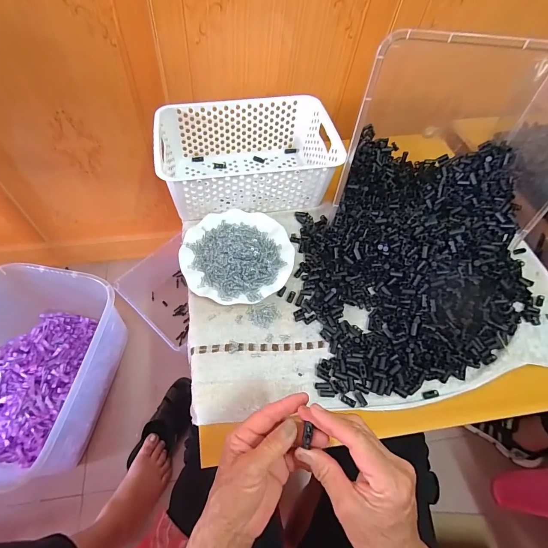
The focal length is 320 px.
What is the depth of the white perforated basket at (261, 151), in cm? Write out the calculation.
Endpoints: (154, 165), (346, 150)
Actual span ≈ 36.0 cm
Span in pixels = √((346 − 154)² + (165 − 150)²) = 193 px
Distance = focal length × actual span / span in pixels = 320 × 36.0 / 193 = 59.7 cm
